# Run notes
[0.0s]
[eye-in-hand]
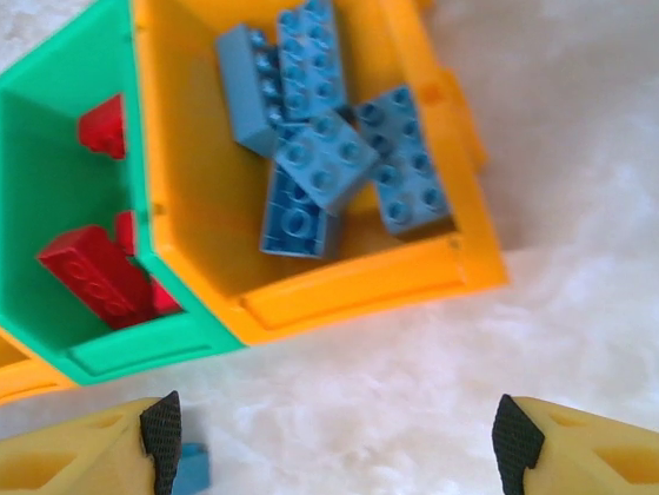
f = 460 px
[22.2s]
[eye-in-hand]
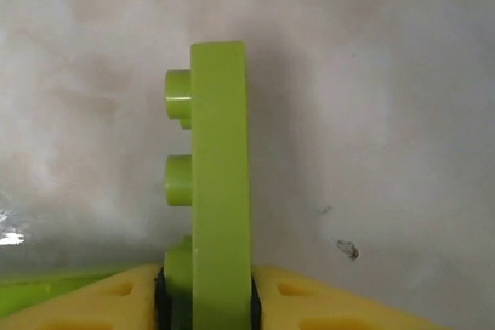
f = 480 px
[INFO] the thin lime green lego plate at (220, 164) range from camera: 81 mm.
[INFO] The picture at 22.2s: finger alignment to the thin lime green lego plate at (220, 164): Right by 2 mm, up by 28 mm.
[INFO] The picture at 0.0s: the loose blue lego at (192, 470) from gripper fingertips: 188 mm.
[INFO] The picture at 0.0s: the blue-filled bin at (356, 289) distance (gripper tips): 90 mm.
